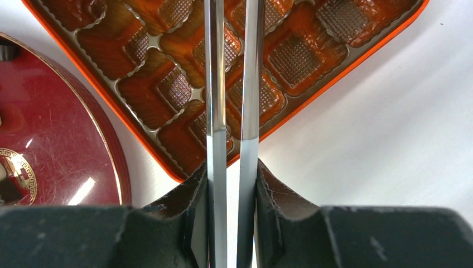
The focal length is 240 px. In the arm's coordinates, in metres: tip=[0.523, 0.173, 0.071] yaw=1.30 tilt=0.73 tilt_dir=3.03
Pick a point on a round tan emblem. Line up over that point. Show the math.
Round tan emblem: at (20, 173)
Going straight down, the gripper lands at: (233, 161)
Gap right in the image ≈ -0.236 m
Gap up in the image ≈ -0.040 m
Image right, in the arm's axes = (cos(yaw), sin(yaw)) = (cos(1.30), sin(1.30)) = (0.267, 0.964)
Image up, in the arm's axes = (-sin(yaw), cos(yaw)) = (-0.964, 0.267)
Move = gap right × image right + gap up × image up = -0.236 × (0.267, 0.964) + (-0.040) × (-0.964, 0.267) = (-0.024, -0.238) m
Target = tip + move = (0.523, 0.173) + (-0.024, -0.238) = (0.499, -0.065) m
Length of the move = √((-0.024)² + (-0.238)²) = 0.239 m
Lined up before moving (within 0.02 m)? 0.239 ≥ 0.02, so no
